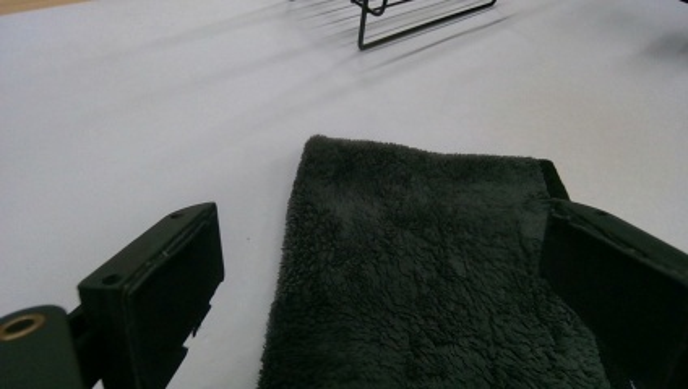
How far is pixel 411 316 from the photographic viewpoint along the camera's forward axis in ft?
0.477

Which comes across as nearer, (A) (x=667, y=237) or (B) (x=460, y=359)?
(B) (x=460, y=359)

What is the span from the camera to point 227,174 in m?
0.195

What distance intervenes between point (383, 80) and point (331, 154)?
11.1 cm

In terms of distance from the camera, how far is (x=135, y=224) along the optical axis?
0.170m

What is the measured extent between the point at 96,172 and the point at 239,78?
0.113 metres

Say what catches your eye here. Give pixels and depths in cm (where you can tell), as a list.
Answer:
- towel (422, 276): 15.7 cm
- wire rack (422, 21)

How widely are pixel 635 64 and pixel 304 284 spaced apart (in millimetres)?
380

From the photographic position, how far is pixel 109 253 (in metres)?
0.159

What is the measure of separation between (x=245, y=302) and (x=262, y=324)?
1.3 centimetres

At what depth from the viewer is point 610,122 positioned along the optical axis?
0.266m

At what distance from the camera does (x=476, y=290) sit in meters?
0.154

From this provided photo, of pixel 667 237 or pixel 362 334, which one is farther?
pixel 667 237

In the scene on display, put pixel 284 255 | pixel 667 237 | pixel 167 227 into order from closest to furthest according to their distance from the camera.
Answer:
pixel 167 227, pixel 284 255, pixel 667 237

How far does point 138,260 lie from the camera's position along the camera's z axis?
0.221 feet

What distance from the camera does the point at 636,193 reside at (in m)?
0.220

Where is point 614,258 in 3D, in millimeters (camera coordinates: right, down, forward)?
(55, 13, 71)

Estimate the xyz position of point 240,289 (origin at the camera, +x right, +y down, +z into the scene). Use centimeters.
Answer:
(-4.5, 4.2, 15.5)
